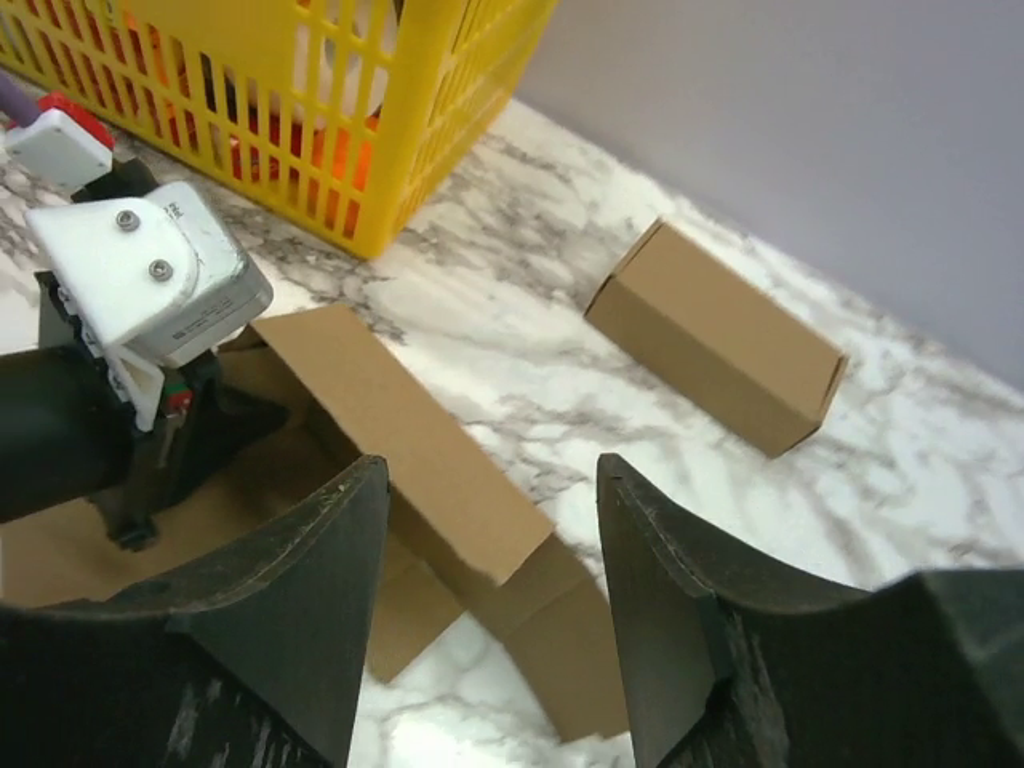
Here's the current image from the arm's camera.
- Which way does the box at pixel 692,320 have to go in the picture to reach the yellow basket at pixel 389,87? Up or down?
a: up
b: down
- a: up
- Does the box at pixel 692,320 have a width below 20cm?
a: No
b: Yes
- b: Yes
- From the viewpoint of the camera, is the box at pixel 692,320 to the right or left of the yellow basket at pixel 389,87?
a: right
b: left
- a: right
